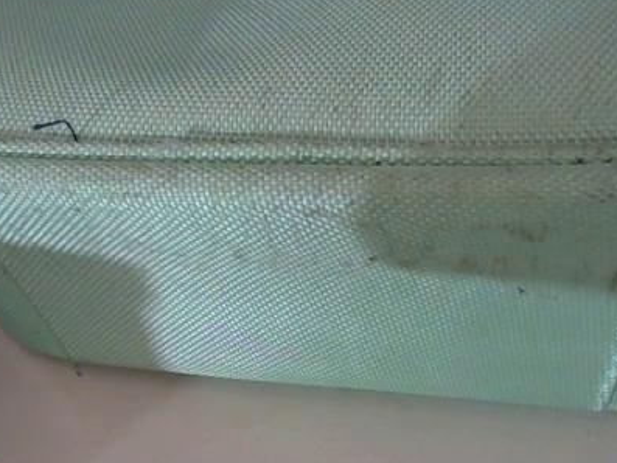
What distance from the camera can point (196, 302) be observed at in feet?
0.482

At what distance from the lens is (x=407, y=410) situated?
0.169m

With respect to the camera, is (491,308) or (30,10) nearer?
(491,308)

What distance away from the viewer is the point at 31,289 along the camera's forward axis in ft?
0.514

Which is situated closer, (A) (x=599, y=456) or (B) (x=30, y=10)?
(A) (x=599, y=456)

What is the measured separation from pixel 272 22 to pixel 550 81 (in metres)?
0.066

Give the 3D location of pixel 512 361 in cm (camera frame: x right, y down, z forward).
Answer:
(4.9, 3.1, 14.5)

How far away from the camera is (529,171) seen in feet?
0.350

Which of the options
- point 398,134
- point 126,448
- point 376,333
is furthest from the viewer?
point 126,448

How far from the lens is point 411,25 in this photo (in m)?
0.135

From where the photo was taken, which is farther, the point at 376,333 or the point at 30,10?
the point at 30,10

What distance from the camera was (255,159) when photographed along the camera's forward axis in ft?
0.391

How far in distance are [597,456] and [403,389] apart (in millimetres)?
52

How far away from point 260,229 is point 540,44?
0.216ft

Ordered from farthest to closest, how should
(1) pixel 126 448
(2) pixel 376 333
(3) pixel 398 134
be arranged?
1. (1) pixel 126 448
2. (2) pixel 376 333
3. (3) pixel 398 134

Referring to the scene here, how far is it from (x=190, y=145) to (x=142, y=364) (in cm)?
8.5

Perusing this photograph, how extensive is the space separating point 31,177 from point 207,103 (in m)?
0.040

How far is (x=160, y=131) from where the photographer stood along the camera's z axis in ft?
0.412

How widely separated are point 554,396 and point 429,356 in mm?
37

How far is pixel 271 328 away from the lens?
15.1cm

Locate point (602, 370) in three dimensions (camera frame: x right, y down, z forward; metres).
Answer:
(0.069, 0.033, 0.143)

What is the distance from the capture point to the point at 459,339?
14.2 cm

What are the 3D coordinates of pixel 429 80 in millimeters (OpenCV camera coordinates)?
(24, -29, 121)
